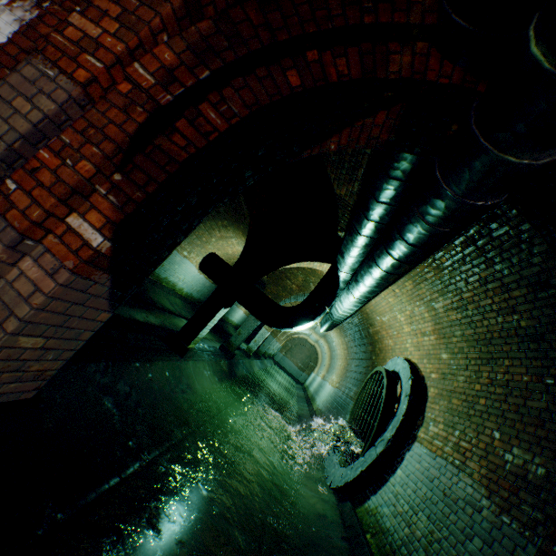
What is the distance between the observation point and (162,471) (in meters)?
3.57

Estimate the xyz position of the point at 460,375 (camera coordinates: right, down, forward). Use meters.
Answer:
(3.04, 1.63, 4.80)

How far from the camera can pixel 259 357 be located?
2091 cm

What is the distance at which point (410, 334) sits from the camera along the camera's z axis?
695 centimetres

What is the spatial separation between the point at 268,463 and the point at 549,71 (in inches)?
286

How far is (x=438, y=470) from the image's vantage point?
411 centimetres

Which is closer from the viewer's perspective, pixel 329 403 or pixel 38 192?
pixel 38 192

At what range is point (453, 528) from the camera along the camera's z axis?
3267mm

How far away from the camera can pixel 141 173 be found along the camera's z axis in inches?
74.6

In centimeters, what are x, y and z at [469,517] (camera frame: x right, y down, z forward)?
(212, 265, 318)

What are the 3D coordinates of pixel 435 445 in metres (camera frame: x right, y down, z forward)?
(2.48, 2.63, 4.52)

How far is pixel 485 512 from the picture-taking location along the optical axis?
3049mm

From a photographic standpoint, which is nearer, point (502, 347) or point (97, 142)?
point (97, 142)

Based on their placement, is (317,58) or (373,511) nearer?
(317,58)

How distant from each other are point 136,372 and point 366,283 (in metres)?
3.98

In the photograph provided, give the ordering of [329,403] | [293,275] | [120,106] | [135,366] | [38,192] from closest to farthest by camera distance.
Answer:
1. [38,192]
2. [120,106]
3. [135,366]
4. [293,275]
5. [329,403]

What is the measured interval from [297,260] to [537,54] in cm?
623

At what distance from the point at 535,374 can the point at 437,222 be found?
2.28m

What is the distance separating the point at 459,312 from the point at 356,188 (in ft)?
8.85

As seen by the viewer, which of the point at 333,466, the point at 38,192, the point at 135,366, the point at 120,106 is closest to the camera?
the point at 38,192

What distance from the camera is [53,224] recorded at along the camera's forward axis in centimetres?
177

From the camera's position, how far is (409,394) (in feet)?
19.1

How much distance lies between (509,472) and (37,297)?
15.1 feet
